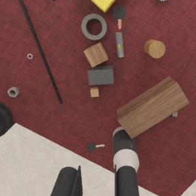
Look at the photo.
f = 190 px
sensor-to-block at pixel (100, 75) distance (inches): 15
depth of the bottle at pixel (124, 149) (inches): 15
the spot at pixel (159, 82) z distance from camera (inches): 16
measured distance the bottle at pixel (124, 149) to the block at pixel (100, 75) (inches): 6
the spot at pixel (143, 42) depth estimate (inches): 15
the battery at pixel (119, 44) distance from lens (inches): 15
